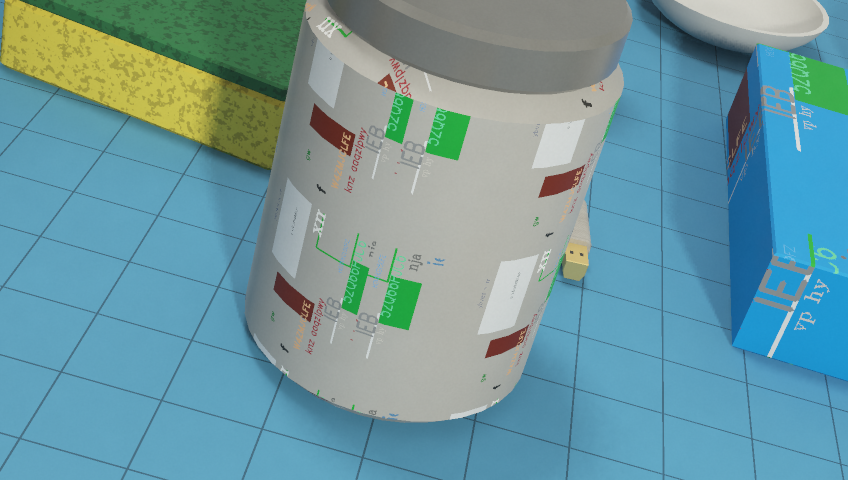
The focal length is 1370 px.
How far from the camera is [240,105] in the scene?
0.473 m

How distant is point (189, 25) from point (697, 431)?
22.5cm

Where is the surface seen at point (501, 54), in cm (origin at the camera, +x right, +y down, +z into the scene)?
(1.8, -4.4, 32.2)

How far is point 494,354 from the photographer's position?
14.90 inches

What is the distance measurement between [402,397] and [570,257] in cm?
11.3

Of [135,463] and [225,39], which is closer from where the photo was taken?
[135,463]

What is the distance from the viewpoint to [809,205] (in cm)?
47.3

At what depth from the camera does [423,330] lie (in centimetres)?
36.3

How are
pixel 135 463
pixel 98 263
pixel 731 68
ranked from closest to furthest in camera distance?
pixel 135 463, pixel 98 263, pixel 731 68

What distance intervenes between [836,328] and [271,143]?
20.1 centimetres

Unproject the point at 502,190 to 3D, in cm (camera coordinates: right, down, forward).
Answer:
(2.0, -1.2, 34.1)

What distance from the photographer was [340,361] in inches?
14.64

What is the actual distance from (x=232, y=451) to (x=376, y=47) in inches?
4.51

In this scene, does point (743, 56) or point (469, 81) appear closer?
point (469, 81)

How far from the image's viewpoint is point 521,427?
0.400 m

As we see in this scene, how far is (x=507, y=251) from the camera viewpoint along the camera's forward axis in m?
0.355

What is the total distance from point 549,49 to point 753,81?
269 mm

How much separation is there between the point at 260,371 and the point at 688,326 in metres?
0.155

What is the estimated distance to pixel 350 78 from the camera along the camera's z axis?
0.335 m

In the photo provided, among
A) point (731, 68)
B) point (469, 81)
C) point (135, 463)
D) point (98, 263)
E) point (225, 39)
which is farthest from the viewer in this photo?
point (731, 68)

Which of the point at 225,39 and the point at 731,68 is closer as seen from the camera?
the point at 225,39

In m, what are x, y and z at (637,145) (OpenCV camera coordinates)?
(0.089, -0.039, 0.570)

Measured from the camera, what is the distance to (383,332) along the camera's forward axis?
0.363 meters
